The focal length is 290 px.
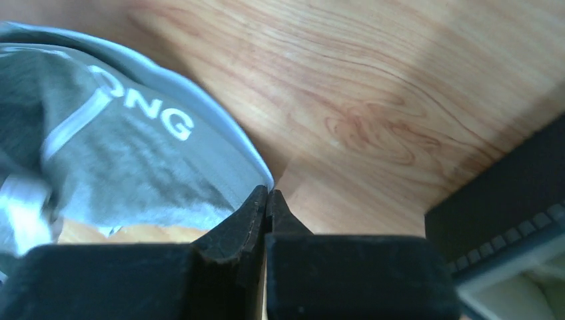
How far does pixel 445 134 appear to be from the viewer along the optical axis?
0.13 metres

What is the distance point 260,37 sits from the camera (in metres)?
0.14

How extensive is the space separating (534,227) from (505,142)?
0.04 m

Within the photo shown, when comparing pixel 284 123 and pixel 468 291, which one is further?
pixel 284 123

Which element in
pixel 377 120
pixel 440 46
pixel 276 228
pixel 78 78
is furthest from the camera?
pixel 78 78

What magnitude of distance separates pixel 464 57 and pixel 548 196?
0.187 feet

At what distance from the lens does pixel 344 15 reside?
11.9 cm

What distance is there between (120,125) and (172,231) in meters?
0.10

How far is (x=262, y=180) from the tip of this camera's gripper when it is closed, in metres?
0.02

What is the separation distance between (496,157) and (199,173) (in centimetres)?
14.9

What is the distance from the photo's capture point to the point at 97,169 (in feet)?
0.56

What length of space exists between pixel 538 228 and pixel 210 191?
147 millimetres

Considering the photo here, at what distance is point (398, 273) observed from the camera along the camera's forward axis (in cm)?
3.2

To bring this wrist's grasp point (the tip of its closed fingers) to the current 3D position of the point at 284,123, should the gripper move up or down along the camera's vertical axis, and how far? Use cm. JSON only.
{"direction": "up", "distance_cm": 3.7}

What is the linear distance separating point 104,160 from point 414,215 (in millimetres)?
181

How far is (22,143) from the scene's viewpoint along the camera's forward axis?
0.553 feet

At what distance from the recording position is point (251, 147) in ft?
0.53

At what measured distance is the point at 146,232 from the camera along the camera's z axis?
0.816ft

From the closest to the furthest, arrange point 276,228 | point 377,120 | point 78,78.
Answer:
point 276,228
point 377,120
point 78,78

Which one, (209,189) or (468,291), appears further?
(209,189)

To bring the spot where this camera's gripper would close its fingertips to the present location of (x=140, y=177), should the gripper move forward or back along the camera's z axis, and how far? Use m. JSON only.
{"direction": "forward", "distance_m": 0.023}

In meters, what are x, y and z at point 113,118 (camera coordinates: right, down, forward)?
(-0.100, -0.024, 0.170)

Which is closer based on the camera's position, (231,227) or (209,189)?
(231,227)

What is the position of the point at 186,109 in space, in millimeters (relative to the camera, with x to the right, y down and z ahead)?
(-52, -28, 160)

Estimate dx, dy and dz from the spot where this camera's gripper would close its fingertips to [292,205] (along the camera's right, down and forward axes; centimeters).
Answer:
(1.4, 1.1, 2.6)

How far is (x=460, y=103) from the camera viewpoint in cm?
11.8

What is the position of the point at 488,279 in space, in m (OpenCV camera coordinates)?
(0.071, 0.041, 0.096)
